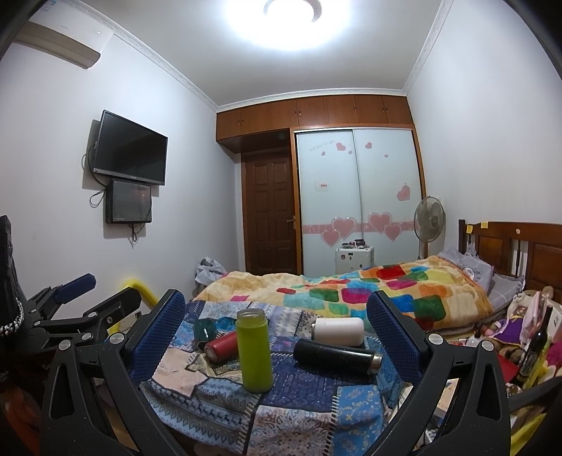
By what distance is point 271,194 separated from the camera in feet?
10.238

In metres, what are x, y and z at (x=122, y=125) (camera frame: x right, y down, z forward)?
(-1.048, -0.739, 1.077)

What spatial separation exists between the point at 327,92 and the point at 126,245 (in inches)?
103.53

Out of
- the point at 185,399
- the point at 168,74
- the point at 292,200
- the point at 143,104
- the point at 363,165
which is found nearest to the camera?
the point at 185,399

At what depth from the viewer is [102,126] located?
91.1 centimetres

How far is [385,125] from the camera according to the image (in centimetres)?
208.5

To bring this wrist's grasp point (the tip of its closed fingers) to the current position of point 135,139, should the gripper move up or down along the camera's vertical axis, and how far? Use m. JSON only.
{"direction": "up", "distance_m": 0.709}

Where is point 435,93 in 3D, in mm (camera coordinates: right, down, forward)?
(1484, -1286, 1271)

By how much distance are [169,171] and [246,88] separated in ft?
4.503

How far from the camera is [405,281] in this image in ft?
3.284

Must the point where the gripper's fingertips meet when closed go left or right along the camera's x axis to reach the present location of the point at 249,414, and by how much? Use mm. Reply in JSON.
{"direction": "left", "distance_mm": 47}

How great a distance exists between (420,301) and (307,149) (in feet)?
6.744

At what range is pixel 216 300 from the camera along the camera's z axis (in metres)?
1.009

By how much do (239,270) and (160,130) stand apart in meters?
2.285

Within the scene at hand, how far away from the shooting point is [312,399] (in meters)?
0.320

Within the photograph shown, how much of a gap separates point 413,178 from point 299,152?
1.379 meters

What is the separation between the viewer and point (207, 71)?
1696 millimetres

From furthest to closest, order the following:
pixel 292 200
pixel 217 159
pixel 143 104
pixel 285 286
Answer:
pixel 292 200
pixel 217 159
pixel 143 104
pixel 285 286

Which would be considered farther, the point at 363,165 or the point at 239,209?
the point at 239,209

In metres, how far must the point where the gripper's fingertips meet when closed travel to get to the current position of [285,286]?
1.061

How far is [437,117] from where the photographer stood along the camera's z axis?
4.581 ft

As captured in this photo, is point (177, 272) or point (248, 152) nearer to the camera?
point (177, 272)

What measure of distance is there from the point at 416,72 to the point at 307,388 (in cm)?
269.7

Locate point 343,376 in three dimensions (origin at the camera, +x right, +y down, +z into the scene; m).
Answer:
(0.150, 0.316, 0.385)

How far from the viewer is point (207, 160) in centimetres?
243.0

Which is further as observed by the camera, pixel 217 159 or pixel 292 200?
pixel 292 200

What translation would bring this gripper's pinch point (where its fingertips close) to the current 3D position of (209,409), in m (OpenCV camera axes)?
(-0.126, 0.304, 0.171)
